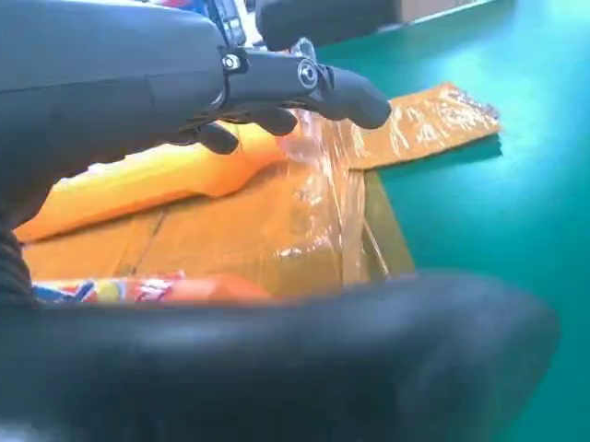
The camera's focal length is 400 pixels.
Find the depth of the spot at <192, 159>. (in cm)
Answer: 33.3 centimeters.
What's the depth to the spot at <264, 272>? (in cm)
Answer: 24.7 centimeters.
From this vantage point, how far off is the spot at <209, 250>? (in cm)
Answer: 28.3 centimeters.
